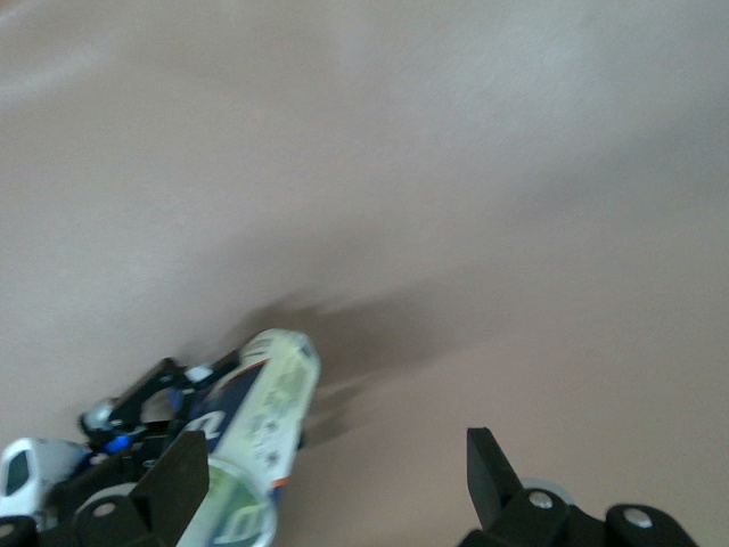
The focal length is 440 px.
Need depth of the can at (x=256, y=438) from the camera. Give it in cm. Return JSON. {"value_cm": 27.9}
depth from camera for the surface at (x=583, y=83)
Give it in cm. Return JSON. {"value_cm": 37.2}
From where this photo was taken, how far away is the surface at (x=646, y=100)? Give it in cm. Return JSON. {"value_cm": 37.3}
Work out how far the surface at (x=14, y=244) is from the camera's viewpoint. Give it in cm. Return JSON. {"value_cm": 42.0}
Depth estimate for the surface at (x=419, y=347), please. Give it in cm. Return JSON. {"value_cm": 43.2}
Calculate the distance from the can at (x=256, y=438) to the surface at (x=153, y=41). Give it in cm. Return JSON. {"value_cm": 34.0}
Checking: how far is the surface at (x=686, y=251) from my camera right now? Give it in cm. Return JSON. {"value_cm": 40.0}
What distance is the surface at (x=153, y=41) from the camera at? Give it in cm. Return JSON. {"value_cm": 37.6}
